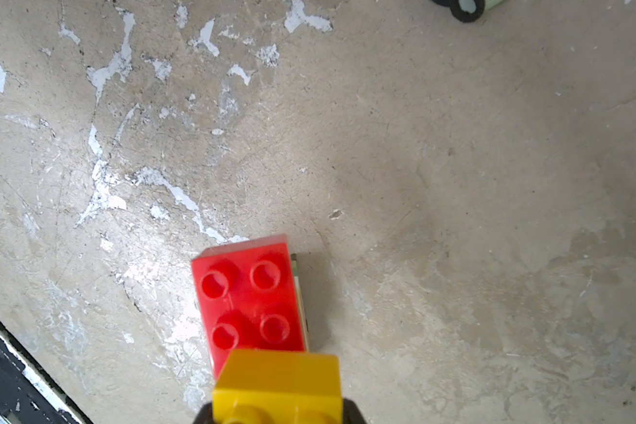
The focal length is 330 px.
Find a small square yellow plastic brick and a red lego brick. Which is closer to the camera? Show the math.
Small square yellow plastic brick: at (277, 406), depth ≈ 7.9 cm
Red lego brick: at (242, 275), depth ≈ 10.5 cm
Depths: 7.9 < 10.5
Closer: small square yellow plastic brick
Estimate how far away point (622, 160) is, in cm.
22.2
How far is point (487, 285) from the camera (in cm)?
23.7
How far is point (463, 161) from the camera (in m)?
0.226
